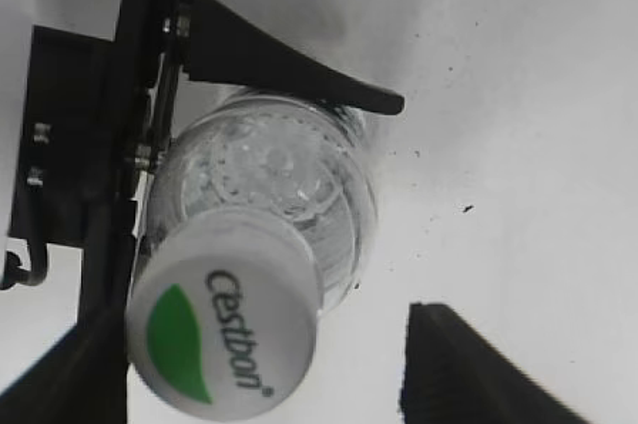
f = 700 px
Query: Determine the left-right offset of the cap at (x=224, y=330) from the fingertips.
Result: Left 0.7 centimeters
Query: the depth at the cap at (x=224, y=330)?
A. 22.5 centimeters
B. 11.3 centimeters
Result: B.
